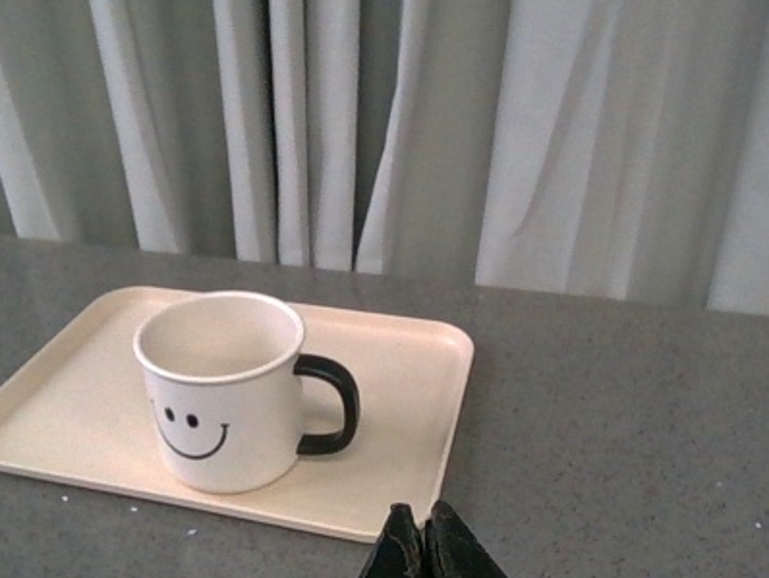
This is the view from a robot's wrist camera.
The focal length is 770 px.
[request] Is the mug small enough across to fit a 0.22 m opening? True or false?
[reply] True
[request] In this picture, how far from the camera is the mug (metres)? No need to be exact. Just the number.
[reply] 0.40
